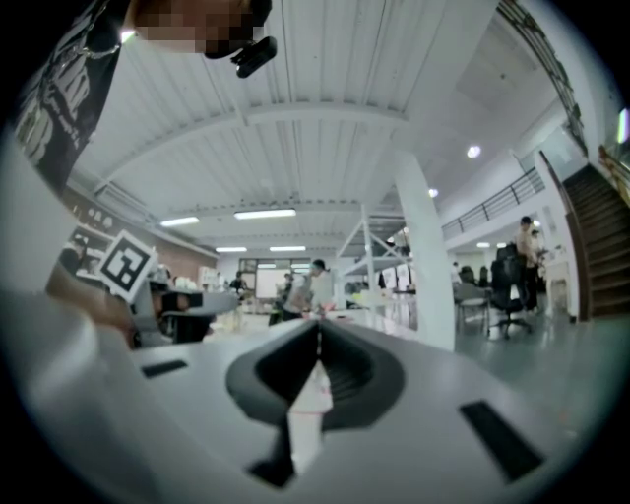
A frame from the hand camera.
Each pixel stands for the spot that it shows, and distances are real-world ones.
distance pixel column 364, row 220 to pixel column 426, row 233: 0.60m
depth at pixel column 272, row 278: 5.53m
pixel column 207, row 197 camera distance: 2.53m
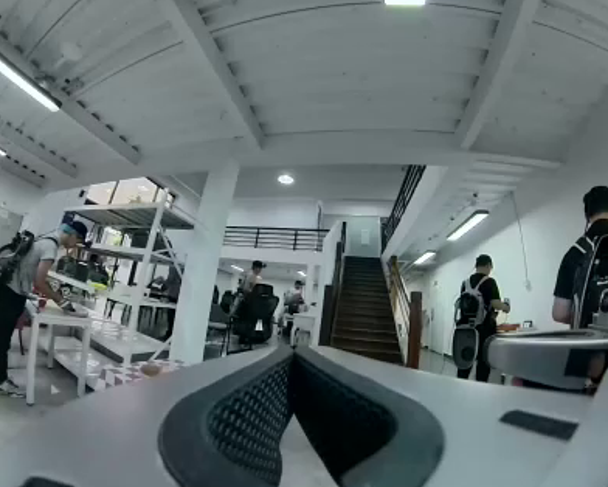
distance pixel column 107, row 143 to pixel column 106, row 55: 1.27m
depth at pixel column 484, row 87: 1.28m
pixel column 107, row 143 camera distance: 2.21m
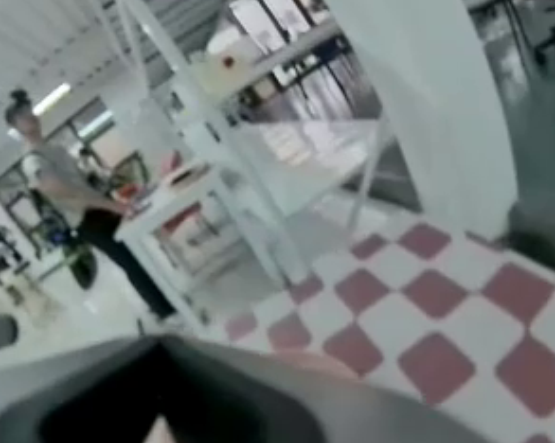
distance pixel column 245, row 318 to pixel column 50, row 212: 1.35m
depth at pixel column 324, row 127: 1.42m
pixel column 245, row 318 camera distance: 0.54m
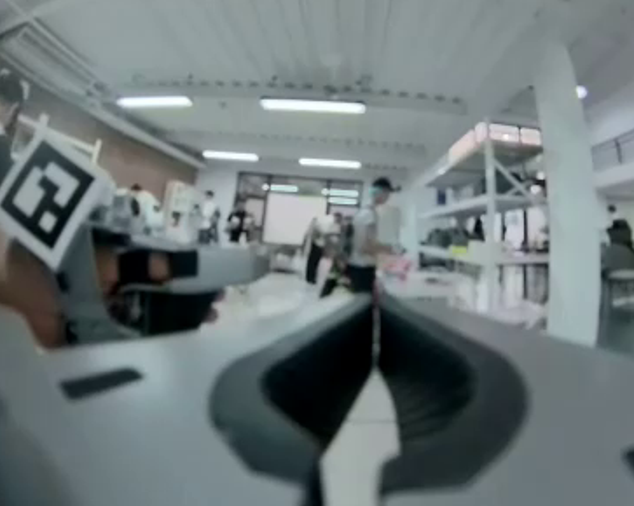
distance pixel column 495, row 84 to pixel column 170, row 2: 3.25m
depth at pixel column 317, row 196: 5.93m
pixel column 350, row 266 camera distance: 2.30m
